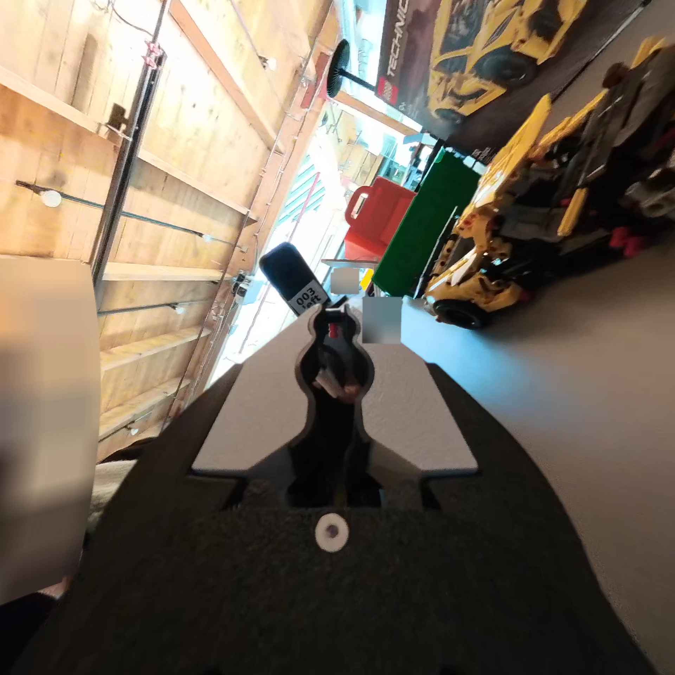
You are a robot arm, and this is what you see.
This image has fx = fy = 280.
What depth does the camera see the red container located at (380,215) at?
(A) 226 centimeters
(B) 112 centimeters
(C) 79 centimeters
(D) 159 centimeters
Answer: B
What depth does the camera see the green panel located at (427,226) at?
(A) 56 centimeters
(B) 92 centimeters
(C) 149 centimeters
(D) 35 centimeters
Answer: A
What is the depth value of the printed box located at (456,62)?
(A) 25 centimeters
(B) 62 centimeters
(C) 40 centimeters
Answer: C
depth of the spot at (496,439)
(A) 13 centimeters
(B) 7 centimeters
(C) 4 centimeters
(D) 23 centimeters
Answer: B
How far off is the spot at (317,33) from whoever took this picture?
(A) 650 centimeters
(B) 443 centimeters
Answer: B
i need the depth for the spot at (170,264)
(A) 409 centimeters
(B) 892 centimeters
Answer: A
